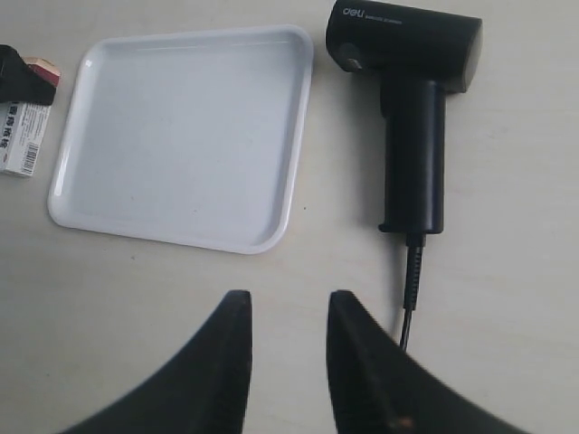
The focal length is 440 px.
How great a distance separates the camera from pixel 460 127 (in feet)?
1.047

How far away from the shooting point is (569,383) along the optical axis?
262 millimetres

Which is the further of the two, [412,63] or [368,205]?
[368,205]

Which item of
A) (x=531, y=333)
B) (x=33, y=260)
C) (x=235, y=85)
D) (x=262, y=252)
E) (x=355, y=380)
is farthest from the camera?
(x=33, y=260)

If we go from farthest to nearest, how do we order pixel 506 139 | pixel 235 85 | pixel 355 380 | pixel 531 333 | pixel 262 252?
pixel 235 85 > pixel 262 252 > pixel 506 139 > pixel 531 333 > pixel 355 380

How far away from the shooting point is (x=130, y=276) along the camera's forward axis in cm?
40.0

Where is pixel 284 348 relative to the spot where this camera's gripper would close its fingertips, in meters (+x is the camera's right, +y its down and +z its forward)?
(-0.004, 0.076, 0.211)

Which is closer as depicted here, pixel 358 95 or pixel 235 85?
pixel 358 95

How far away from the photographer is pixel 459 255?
0.300 metres

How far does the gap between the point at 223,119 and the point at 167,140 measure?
2.37 inches

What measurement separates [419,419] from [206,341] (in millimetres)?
43

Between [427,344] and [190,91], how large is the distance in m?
0.297

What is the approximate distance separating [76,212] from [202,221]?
146 mm

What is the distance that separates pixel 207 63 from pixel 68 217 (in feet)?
0.664

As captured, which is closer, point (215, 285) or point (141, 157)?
point (215, 285)

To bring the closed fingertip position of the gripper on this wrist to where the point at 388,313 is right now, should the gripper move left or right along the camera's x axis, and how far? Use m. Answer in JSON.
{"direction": "right", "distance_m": 0.068}

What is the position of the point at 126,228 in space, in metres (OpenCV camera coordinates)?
(-0.148, 0.026, 0.410)

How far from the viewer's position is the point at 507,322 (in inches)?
11.07

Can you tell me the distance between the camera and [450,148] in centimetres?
31.9

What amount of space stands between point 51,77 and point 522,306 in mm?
491

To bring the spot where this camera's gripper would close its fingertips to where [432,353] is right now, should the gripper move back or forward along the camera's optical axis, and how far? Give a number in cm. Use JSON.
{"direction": "forward", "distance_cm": 17.3}

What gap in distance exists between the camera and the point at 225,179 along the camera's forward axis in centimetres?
38.4

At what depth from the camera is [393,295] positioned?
0.310 metres

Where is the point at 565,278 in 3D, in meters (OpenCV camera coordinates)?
(0.169, 0.048, 0.275)

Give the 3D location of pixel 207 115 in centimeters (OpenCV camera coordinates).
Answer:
(-7.3, -7.7, 40.6)

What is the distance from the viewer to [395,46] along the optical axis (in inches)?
11.08

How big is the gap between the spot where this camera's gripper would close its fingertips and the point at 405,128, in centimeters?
20.4
